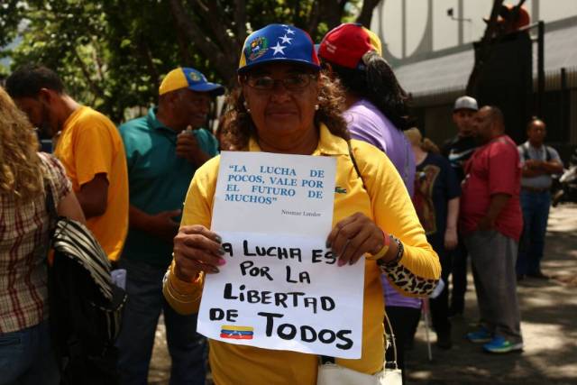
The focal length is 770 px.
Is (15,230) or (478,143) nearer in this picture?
(15,230)

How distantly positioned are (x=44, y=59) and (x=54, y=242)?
14943 millimetres

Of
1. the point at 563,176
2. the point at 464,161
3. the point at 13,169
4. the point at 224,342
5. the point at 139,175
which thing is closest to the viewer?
the point at 224,342

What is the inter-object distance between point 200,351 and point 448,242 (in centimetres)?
258

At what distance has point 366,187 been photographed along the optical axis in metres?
2.29

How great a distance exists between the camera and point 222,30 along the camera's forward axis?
890 cm

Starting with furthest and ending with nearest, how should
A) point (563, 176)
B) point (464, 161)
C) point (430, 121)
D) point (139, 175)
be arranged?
point (430, 121) → point (563, 176) → point (464, 161) → point (139, 175)

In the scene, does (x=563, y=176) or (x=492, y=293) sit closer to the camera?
(x=492, y=293)

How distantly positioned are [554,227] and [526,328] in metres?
7.82

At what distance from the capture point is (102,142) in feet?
12.7

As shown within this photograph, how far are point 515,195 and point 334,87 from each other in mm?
4161

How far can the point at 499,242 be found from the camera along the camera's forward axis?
6.34 meters

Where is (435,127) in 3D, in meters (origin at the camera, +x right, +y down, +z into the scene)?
(5.00, -2.20, 26.27)

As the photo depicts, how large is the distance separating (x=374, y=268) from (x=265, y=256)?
1.11 feet

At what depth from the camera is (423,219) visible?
591 centimetres

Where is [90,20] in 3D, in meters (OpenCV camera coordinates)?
(-3.99, -3.47, 15.62)

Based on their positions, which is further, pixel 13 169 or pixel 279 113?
pixel 13 169

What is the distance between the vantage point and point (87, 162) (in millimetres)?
3832

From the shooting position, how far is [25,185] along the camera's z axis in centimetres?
282

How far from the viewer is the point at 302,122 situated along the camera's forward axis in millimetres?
2336

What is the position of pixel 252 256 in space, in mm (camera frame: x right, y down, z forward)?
(-100, 179, 2166)

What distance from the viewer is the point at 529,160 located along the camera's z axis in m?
9.28

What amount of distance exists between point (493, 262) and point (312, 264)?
457cm
